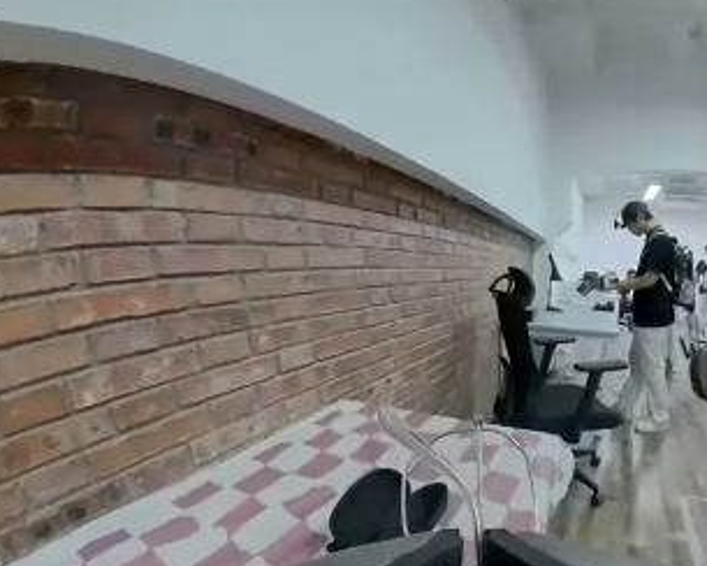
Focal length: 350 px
### How far is pixel 184,265 located from pixel 272,105 (mm)?
336 millimetres

### I'd like to know the distance between pixel 235,105 and pixel 219,448. (in mm)
662 millimetres

### Depth estimate for pixel 608,144, please. (in mm)
2617 millimetres

### Check which of pixel 219,448 and pixel 555,286 is farther from the camera.
Pixel 555,286

### Let me know the depth of pixel 235,105. (in mm)
689 millimetres

### i need the depth for pixel 272,105
(in mm)
691 millimetres

### Camera-to-pixel 200,379 range (mm)?
675 millimetres

